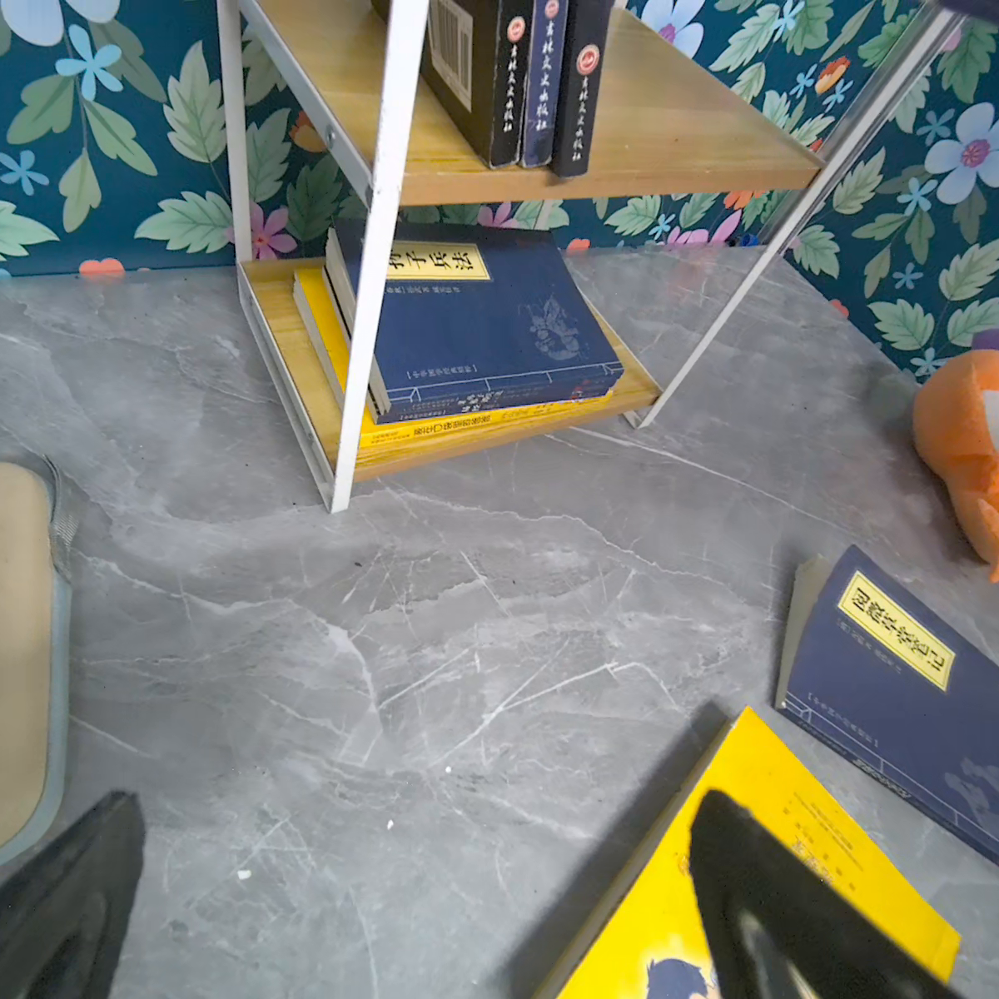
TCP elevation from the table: 0.20 metres
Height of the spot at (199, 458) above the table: 0.00 metres
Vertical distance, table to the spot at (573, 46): 0.25 metres
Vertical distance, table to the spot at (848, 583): 0.03 metres
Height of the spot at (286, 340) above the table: 0.04 metres
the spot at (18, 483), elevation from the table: 0.04 metres
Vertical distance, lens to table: 0.31 metres
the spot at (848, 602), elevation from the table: 0.03 metres
